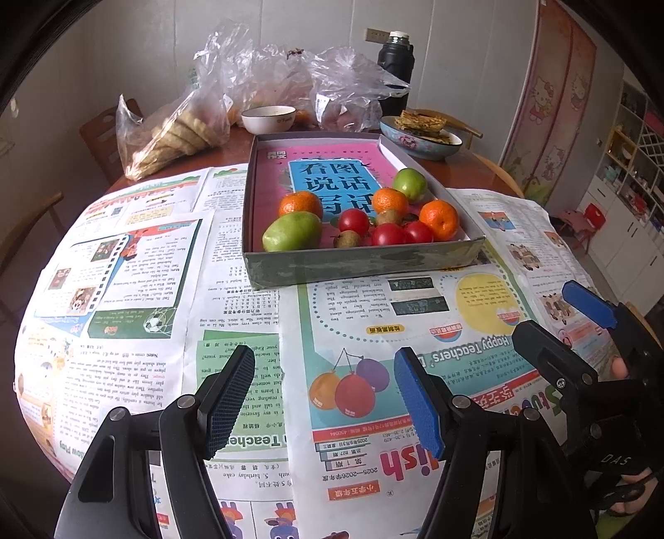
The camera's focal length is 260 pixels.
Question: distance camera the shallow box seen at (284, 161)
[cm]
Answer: Looks like 35.1cm.

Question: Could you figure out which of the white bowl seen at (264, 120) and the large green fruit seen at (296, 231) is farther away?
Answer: I'd go with the white bowl.

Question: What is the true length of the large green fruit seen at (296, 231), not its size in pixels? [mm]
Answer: 45mm, roughly.

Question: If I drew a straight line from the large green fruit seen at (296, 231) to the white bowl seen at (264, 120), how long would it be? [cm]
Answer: Looks like 35.8cm.

